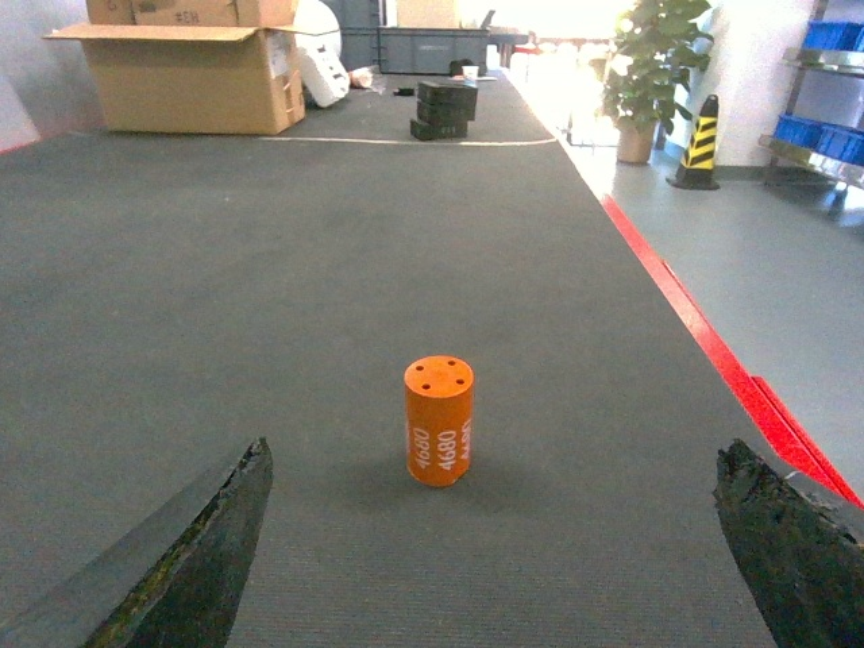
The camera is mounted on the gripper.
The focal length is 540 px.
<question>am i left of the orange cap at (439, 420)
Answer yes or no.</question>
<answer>no</answer>
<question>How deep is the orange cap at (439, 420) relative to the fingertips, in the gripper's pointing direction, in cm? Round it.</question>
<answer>Roughly 19cm.</answer>
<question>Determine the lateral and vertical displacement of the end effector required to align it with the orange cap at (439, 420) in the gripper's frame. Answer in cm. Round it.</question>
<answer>Left by 1cm and down by 15cm.</answer>
